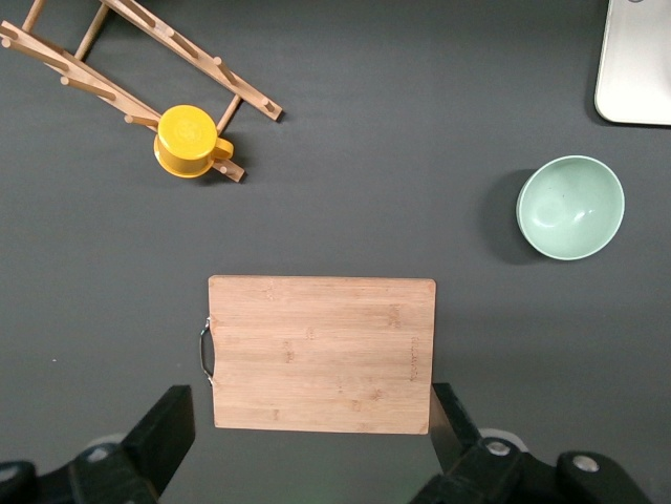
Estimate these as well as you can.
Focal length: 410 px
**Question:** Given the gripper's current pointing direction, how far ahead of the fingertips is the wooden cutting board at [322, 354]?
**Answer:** roughly 17in

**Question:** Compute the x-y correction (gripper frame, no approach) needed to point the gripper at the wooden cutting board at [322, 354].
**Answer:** 1in left, then 5in down

